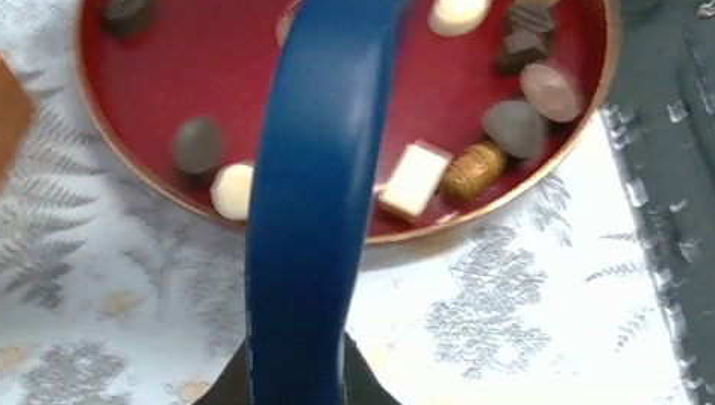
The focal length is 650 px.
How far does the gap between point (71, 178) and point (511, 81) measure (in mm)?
251

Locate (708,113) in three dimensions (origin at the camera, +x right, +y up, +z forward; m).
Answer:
(0.193, 0.049, 0.378)

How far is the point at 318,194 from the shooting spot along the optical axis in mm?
64

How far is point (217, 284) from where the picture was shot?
32.0cm

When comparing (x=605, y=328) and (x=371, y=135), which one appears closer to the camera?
(x=371, y=135)

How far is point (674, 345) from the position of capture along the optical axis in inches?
12.33

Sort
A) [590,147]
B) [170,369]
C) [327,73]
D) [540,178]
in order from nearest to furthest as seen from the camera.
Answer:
[327,73] → [170,369] → [540,178] → [590,147]

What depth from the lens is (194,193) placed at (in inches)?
13.01

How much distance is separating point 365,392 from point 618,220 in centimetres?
27.8

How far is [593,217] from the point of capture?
0.346 metres

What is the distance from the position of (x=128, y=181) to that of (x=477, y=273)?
0.191 m

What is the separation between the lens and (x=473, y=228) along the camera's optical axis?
1.116ft

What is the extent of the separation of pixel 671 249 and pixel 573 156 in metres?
0.069

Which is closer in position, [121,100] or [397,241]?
[397,241]

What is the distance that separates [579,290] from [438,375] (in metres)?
0.083

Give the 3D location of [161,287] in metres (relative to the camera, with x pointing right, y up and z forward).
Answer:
(-0.099, -0.043, 0.318)

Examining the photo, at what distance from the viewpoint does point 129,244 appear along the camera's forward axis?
1.079 feet

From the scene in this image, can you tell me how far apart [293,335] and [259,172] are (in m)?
0.019

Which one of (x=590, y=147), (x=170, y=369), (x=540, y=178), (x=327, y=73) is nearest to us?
(x=327, y=73)

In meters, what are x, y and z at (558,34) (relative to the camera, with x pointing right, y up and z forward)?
(0.113, 0.095, 0.389)

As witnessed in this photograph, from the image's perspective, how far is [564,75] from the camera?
0.374m

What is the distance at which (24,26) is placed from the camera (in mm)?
399

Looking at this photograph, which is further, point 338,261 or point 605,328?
point 605,328
